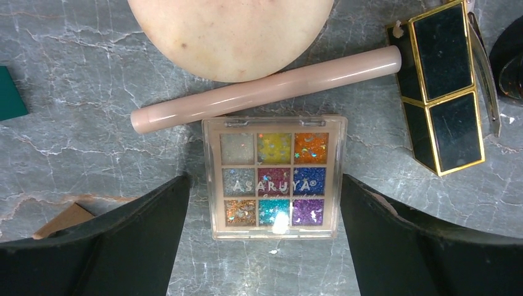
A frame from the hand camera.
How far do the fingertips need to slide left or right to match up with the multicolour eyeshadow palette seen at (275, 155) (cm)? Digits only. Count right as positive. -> +0.7
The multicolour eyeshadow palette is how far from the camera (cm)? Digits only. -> 14.2
